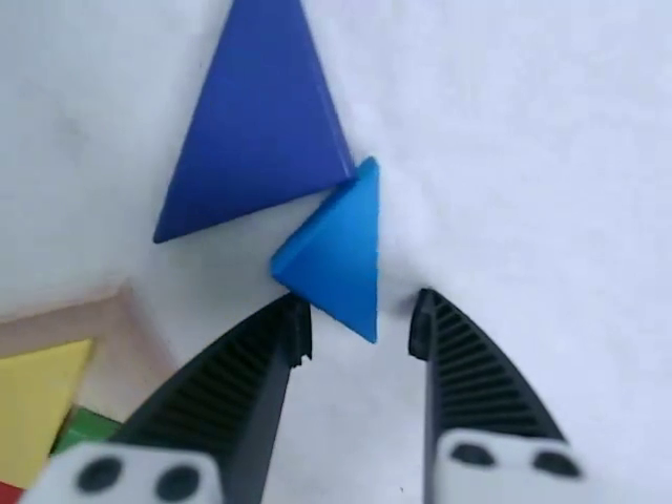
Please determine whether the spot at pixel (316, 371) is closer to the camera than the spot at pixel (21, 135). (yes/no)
no
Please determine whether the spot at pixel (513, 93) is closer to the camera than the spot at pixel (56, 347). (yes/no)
yes
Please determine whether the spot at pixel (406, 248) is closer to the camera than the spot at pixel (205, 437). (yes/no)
no
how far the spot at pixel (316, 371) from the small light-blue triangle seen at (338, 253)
about 0.042 metres
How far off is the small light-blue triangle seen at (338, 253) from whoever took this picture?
about 0.114 metres
